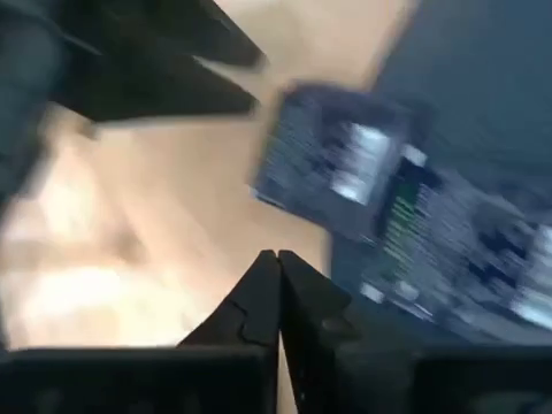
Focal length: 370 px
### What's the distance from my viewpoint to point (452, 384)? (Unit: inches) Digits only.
1.5

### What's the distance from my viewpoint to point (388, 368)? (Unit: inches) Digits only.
1.8

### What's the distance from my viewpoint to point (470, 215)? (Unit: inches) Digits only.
5.9

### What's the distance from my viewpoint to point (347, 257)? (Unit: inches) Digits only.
6.9

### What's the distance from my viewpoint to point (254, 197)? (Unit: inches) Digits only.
8.2

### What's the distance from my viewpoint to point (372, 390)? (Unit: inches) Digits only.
2.0

